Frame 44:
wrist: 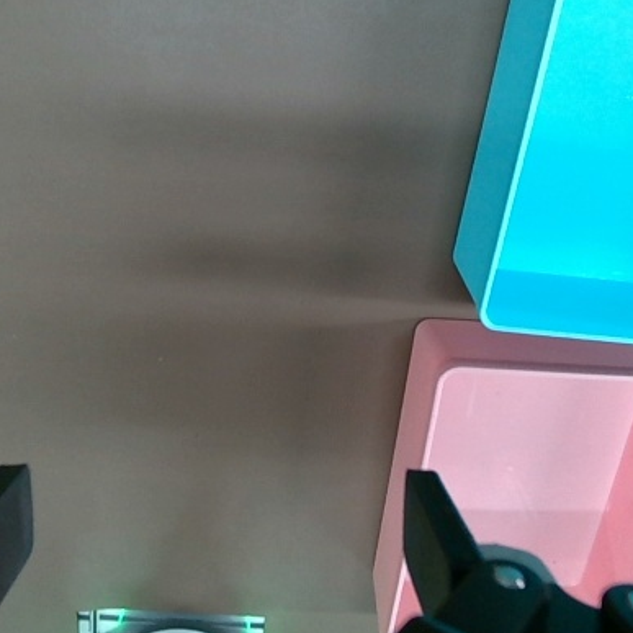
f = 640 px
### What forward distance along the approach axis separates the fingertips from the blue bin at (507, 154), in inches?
10.7 inches

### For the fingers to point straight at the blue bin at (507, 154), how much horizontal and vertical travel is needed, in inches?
6.9 inches to the right / 3.8 inches up

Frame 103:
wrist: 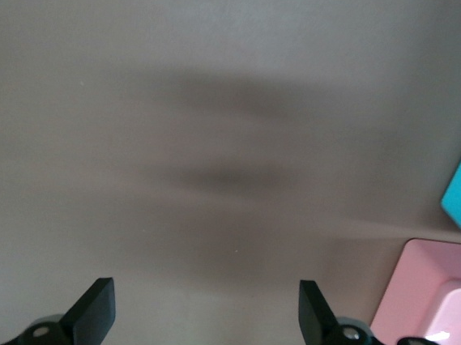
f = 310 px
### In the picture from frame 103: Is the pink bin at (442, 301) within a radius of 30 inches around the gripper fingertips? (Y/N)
Y

